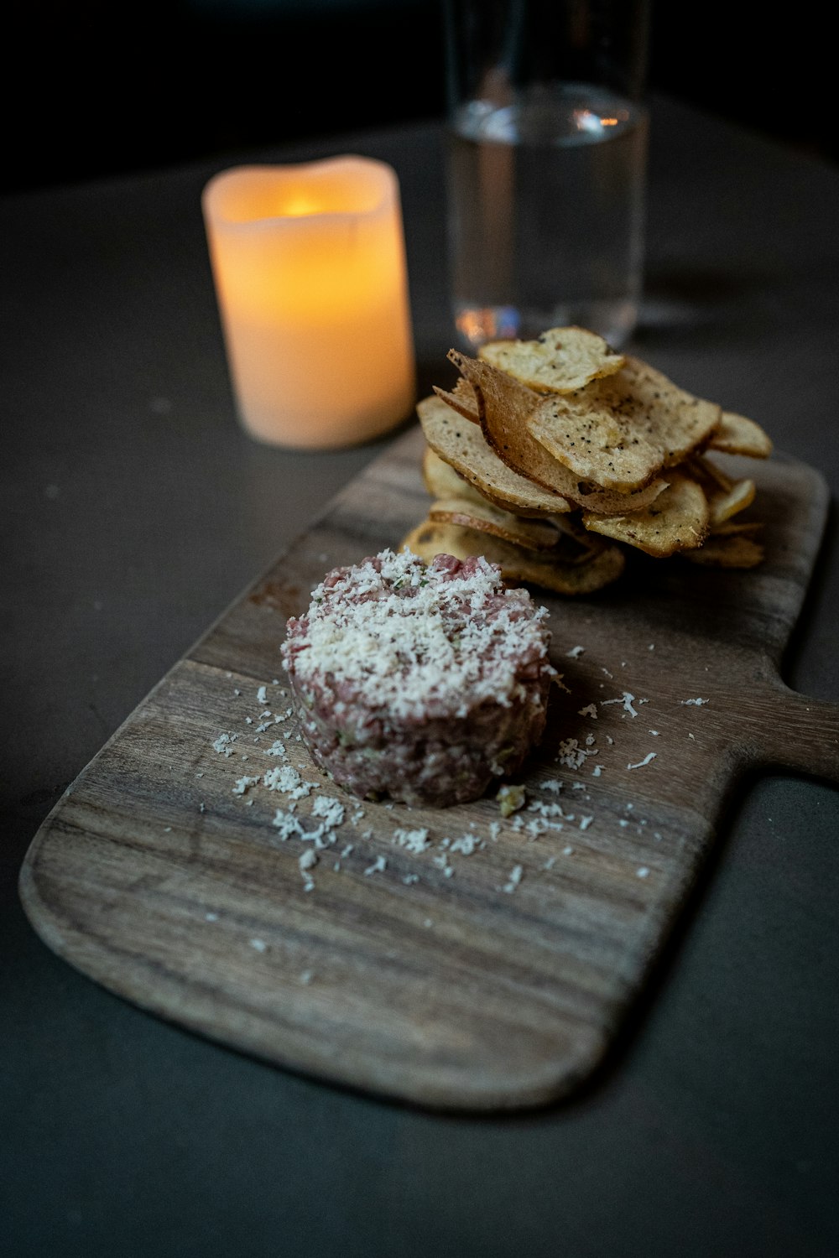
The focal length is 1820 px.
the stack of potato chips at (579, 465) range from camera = 56 cm.
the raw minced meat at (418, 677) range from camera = 51 cm.
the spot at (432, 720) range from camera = 50 cm.
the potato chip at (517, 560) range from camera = 60 cm.
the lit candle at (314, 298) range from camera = 68 cm.
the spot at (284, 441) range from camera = 73 cm.
